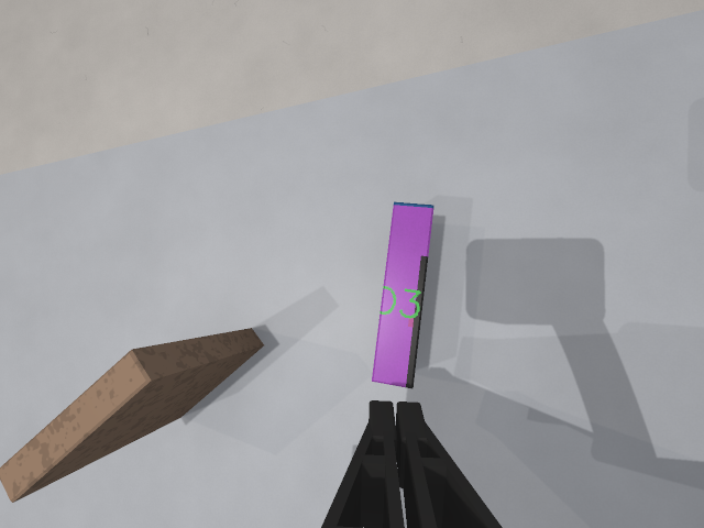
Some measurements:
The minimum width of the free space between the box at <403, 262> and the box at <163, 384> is 6.2 centimeters.
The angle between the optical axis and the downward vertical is 12°.
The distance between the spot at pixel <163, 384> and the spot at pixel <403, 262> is 9.7 centimeters.
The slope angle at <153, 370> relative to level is 90°.
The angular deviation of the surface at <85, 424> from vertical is 90°.
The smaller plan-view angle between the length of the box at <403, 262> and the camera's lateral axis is 82°.
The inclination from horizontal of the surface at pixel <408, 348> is 0°.
